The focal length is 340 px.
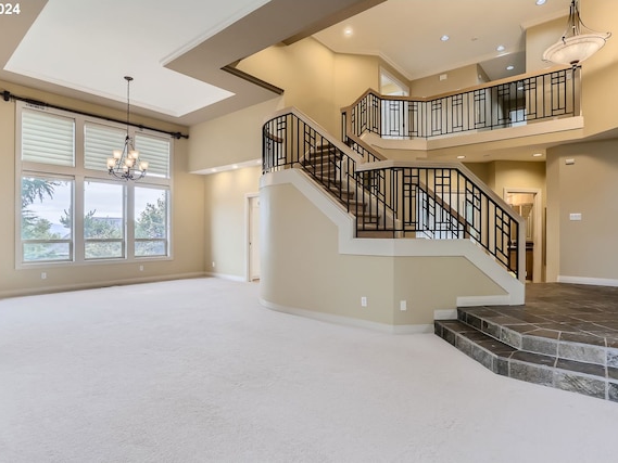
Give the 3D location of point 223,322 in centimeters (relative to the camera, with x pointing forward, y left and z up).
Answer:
(484, 122, -130)

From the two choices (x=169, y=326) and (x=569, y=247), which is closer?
(x=169, y=326)

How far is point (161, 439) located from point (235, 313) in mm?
3234

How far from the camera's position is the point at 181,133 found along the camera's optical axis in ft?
30.5

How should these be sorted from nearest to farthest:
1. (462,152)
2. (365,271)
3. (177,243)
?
(365,271), (462,152), (177,243)

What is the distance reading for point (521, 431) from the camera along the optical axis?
215 centimetres

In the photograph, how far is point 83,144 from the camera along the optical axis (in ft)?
24.9

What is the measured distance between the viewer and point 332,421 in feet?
7.52

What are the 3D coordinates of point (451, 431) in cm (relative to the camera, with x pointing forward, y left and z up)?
(216, -92, -129)

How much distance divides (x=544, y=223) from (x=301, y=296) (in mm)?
6973

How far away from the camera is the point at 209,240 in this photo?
969 cm

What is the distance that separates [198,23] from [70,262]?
18.7ft

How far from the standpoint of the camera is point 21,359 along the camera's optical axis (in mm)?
3445

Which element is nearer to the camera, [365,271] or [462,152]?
[365,271]

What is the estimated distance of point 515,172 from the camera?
8.28m

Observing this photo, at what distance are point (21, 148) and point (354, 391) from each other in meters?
7.81

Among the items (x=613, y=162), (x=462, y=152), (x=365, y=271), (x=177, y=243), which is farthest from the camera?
(x=177, y=243)

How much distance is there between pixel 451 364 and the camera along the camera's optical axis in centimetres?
321

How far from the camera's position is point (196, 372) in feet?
10.2

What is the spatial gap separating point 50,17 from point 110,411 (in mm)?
5389

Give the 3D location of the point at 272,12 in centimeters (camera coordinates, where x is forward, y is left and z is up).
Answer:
(435, 47, 282)

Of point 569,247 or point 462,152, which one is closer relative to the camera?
point 569,247

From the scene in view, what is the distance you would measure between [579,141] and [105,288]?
9964 millimetres
